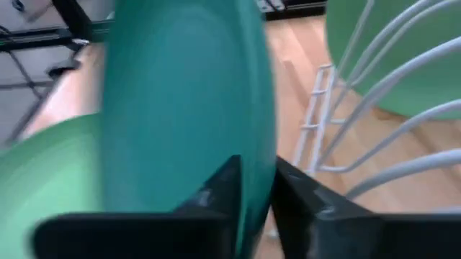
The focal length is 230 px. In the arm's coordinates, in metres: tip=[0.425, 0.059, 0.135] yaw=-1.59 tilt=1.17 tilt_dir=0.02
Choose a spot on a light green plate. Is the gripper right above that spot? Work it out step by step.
Light green plate: pixel (429, 87)
Where the gripper would land: (252, 168)
Offset right in the picture ≈ 0.214 m
Offset up in the picture ≈ 0.160 m
Picture right, in the arm's axes = (cos(yaw), sin(yaw)) = (cos(-1.59), sin(-1.59)) = (-0.019, -1.000)
Picture up, in the arm's axes = (-sin(yaw), cos(yaw)) = (1.000, -0.019)
Move = offset right · picture right + offset up · picture up = 0.214 · (-0.019, -1.000) + 0.160 · (1.000, -0.019) = (0.156, -0.217) m
Goal = tip + move = (0.425, 0.059) + (0.156, -0.217) = (0.581, -0.158) m
Distance to move = √(0.156² + (-0.217)²) = 0.267 m
Lined up (within 0.02 m)? 0.267 ≥ 0.02, so no
